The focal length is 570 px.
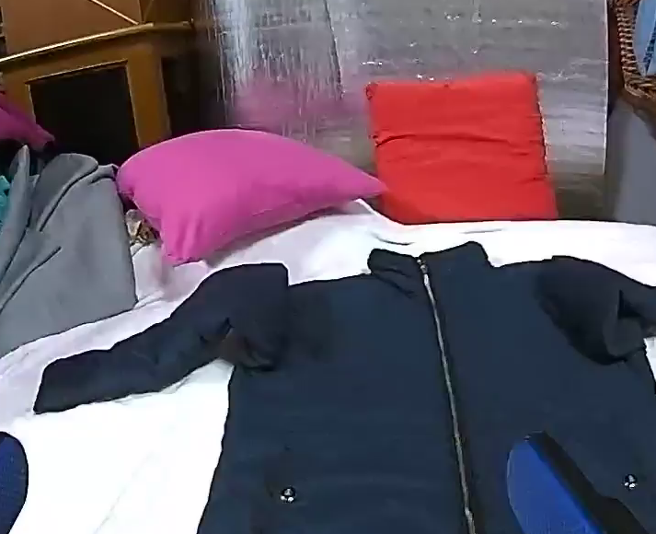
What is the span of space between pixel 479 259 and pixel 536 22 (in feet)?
2.418

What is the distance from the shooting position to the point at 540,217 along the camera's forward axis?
116.5cm

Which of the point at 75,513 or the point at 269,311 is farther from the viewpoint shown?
the point at 269,311

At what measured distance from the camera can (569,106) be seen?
127.3 cm

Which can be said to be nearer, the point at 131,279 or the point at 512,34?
the point at 131,279

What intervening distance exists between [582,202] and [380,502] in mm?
1163

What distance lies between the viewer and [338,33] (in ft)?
4.218

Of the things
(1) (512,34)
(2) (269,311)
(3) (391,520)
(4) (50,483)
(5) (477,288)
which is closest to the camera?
(3) (391,520)

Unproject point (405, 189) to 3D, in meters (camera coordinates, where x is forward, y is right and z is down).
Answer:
(1.200, 0.167, -0.166)

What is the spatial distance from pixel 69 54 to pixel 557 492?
132.0 cm

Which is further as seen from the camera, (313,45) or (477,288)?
(313,45)

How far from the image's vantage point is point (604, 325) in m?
0.597

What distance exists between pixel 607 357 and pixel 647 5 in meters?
0.683

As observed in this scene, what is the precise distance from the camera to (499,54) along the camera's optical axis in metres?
1.266

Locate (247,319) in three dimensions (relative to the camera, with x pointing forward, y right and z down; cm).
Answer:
(63.7, -9.1, 6.0)

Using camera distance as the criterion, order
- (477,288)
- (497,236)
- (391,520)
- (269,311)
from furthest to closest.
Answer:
(497,236)
(477,288)
(269,311)
(391,520)

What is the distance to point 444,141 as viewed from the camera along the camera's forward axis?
1.239 meters

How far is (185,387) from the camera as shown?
0.645m

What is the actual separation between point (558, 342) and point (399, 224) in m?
0.561

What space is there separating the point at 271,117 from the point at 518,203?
644mm

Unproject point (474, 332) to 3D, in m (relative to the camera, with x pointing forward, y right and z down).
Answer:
(0.686, 0.183, 0.081)

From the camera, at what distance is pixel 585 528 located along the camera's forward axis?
0.081 metres

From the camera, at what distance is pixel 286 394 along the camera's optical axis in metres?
0.608
